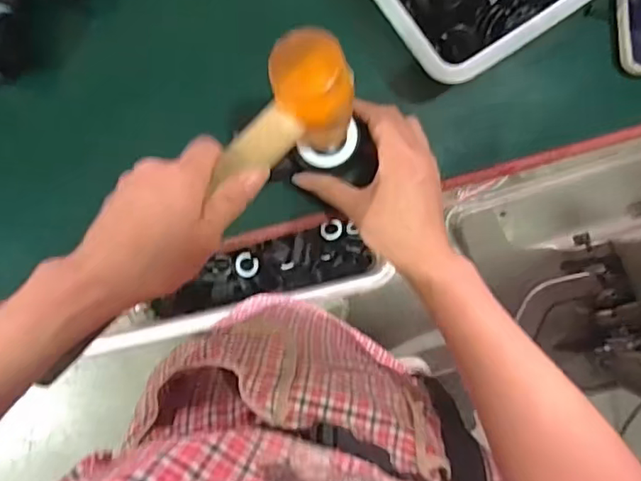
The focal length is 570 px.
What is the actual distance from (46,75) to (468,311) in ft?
1.388

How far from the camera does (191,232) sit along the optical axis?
33.3 cm

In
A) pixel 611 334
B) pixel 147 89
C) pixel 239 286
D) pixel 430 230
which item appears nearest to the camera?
pixel 430 230

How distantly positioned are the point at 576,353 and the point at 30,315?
42.87 inches

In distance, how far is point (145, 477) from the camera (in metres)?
0.246

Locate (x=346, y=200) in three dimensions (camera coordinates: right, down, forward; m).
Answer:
(0.019, -0.032, 0.435)

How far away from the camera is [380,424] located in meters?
0.427

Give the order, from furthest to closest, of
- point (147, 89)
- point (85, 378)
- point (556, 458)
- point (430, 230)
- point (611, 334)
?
point (85, 378) → point (611, 334) → point (147, 89) → point (430, 230) → point (556, 458)

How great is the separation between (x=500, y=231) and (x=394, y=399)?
826 millimetres

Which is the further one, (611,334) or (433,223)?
(611,334)

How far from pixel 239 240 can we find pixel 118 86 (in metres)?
0.198

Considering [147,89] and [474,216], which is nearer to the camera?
[147,89]

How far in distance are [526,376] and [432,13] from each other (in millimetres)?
272

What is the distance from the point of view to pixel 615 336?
1103 millimetres

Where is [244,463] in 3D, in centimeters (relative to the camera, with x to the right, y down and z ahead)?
(-3.8, 10.8, 28.8)

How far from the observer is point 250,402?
416mm

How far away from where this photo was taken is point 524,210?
120.5cm

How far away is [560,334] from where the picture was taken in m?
1.170

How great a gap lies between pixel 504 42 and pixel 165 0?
0.992ft

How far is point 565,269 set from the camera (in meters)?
1.158

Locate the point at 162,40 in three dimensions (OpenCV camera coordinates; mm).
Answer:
(-149, -190, 516)

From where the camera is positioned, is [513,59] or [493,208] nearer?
[513,59]

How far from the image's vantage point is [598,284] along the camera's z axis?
111.5cm
